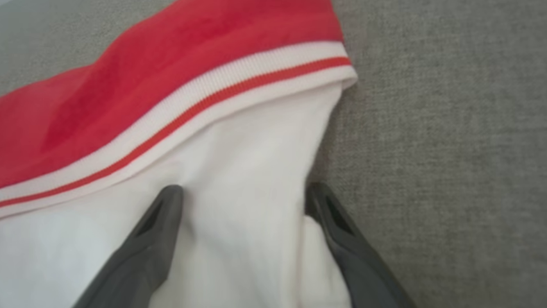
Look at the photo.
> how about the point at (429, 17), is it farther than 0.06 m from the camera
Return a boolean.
True
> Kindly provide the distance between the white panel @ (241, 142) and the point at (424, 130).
0.053 m.
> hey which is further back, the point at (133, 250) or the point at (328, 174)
The point at (328, 174).
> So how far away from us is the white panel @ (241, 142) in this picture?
0.099 m.
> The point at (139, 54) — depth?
0.110 m.
